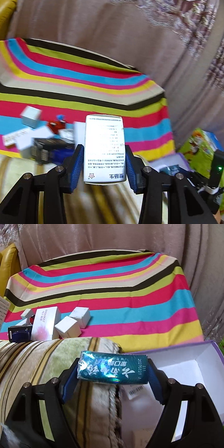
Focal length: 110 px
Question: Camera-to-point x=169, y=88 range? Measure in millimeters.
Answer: approximately 714 mm

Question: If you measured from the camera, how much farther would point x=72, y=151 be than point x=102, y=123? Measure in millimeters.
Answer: approximately 76 mm

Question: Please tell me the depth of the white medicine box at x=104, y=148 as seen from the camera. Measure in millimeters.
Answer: approximately 98 mm

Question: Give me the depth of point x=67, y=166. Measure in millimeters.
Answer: approximately 75 mm

